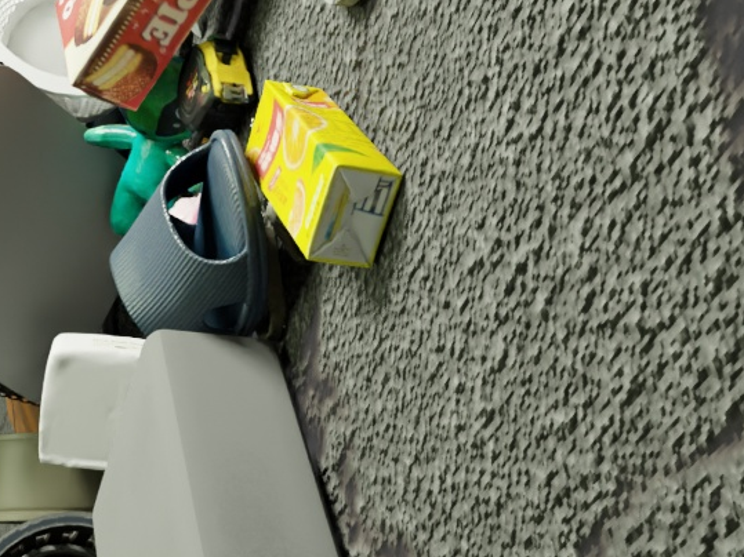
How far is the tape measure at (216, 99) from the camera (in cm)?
92.4
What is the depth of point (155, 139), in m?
0.980
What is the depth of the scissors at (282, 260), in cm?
82.2
